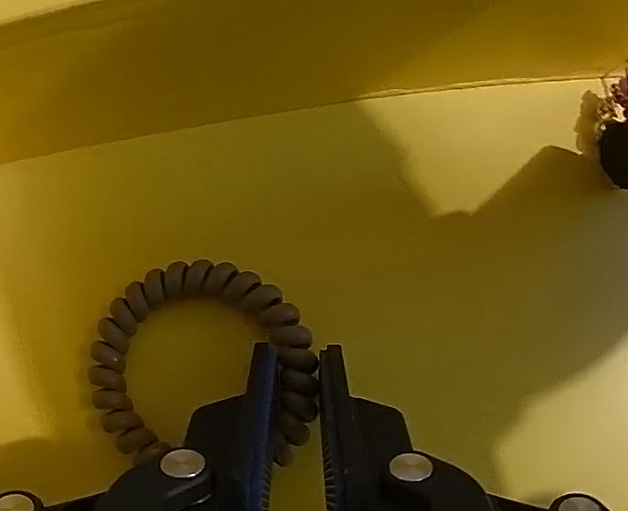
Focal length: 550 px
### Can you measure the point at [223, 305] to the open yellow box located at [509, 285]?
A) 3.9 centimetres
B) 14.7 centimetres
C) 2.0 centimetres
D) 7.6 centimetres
D

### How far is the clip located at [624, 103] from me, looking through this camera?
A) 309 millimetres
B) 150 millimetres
B

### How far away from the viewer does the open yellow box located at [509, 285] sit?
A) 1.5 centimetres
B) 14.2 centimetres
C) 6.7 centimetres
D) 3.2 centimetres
B

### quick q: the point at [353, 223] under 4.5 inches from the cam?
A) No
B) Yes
A

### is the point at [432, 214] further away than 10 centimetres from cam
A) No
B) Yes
B

